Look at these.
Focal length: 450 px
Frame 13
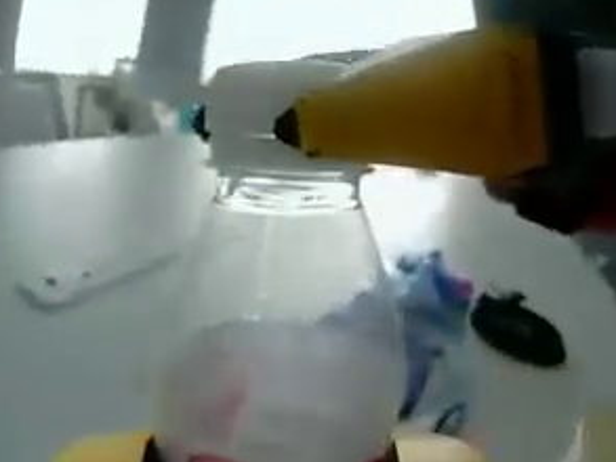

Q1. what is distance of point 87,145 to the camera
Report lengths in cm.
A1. Around 90.7 cm

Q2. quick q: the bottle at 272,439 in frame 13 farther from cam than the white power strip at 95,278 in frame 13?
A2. Nope

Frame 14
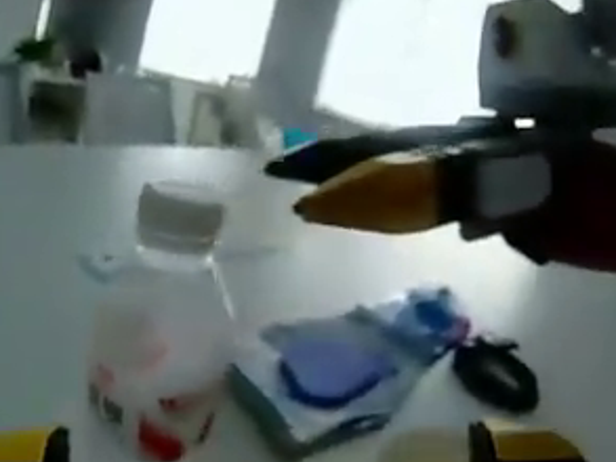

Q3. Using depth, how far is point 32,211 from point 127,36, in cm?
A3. Around 444.0 cm

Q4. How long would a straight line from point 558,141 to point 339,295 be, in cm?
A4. Around 40.1 cm

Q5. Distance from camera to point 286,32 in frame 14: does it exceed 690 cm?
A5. Nope

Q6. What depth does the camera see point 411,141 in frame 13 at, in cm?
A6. Around 6.5 cm

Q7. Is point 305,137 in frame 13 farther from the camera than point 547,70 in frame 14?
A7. Nope

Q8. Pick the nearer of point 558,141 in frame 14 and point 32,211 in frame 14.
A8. Point 558,141 in frame 14

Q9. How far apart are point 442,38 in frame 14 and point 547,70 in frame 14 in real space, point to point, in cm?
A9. Around 261.9 cm

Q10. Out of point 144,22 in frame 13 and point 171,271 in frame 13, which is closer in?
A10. Point 171,271 in frame 13

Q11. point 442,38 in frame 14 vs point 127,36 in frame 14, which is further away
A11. Point 127,36 in frame 14

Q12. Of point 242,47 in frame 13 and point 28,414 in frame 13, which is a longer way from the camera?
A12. Point 242,47 in frame 13

